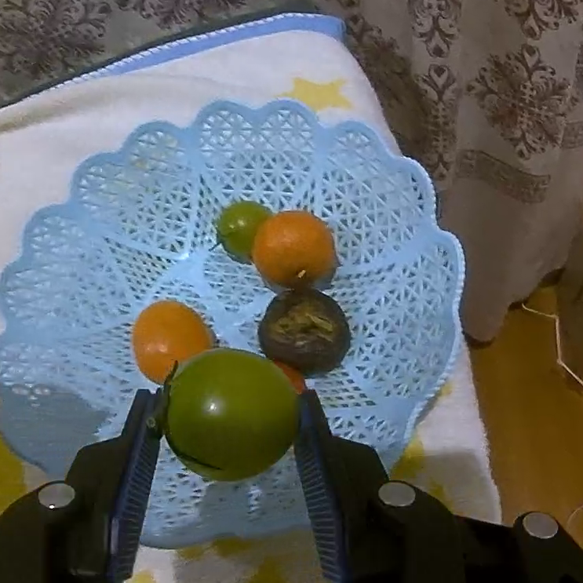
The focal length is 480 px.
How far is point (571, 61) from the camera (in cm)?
33.7
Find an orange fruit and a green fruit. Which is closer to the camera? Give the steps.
Orange fruit: pixel (169, 331), depth ~ 21.3 cm
Green fruit: pixel (229, 406), depth ~ 10.1 cm
Comparison: 10.1 < 21.3
Answer: green fruit
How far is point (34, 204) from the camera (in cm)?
34.6
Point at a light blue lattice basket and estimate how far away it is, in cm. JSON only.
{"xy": [129, 239], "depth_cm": 27.0}
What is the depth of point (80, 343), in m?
0.244
